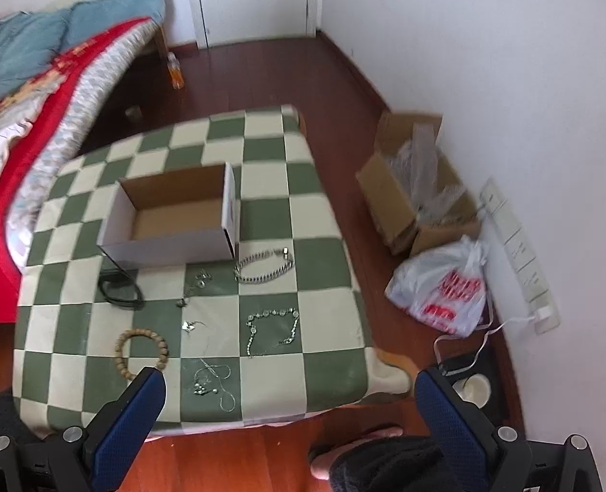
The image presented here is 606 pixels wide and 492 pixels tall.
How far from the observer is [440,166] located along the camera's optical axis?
3.019 feet

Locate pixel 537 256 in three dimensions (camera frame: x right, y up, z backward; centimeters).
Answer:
(60.3, -0.3, -58.8)

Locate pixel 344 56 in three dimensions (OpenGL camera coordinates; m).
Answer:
(0.284, 1.262, -1.660)

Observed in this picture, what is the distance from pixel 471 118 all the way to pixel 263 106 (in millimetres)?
986

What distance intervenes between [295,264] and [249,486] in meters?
0.61

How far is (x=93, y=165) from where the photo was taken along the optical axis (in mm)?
519

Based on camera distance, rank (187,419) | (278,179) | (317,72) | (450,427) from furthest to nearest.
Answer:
1. (317,72)
2. (278,179)
3. (187,419)
4. (450,427)

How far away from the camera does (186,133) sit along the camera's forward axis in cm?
56.0

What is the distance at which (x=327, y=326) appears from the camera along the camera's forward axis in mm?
360

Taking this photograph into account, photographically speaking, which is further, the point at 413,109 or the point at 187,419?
the point at 413,109

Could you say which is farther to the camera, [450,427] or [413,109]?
[413,109]

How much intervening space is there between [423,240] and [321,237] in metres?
0.47

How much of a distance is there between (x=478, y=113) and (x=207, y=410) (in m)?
0.98

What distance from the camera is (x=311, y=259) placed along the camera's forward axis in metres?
0.41

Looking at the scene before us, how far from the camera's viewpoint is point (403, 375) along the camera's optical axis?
36.1 centimetres

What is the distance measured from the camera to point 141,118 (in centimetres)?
135.5

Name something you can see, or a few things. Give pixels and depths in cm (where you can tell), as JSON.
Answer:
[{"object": "wooden bead bracelet", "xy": [141, 350]}, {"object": "black band", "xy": [121, 290]}, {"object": "silver chain bracelet", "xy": [266, 266]}, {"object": "plastic bag", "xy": [442, 292], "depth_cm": 70.6}, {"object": "green-and-cream checked table", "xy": [321, 208], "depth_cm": 45.9}, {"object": "jewelled silver chain", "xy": [273, 331]}]

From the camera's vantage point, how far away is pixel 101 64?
0.85 metres
